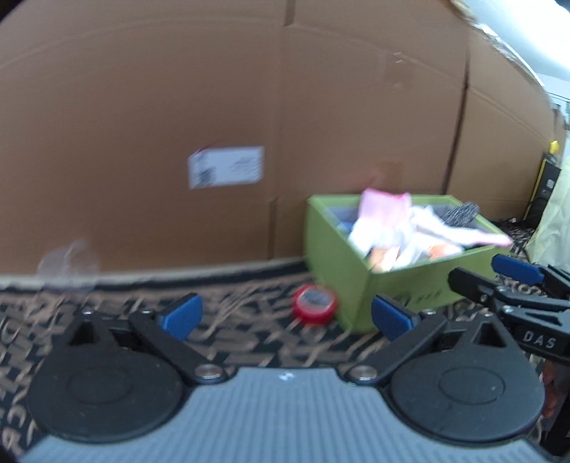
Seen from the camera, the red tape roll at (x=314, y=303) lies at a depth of 12.1 in.
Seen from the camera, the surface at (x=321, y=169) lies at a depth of 14.6 in.
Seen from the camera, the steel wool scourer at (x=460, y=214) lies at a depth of 16.6 in.
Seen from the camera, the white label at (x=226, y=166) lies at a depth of 12.7 in.
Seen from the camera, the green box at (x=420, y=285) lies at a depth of 11.2 in.
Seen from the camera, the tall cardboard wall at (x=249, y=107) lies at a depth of 11.7 in.
